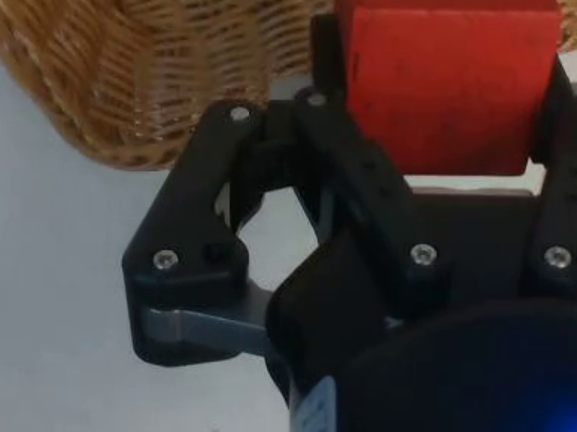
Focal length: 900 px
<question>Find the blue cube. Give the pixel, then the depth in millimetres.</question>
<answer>I don't see the blue cube anywhere in the frame.</answer>
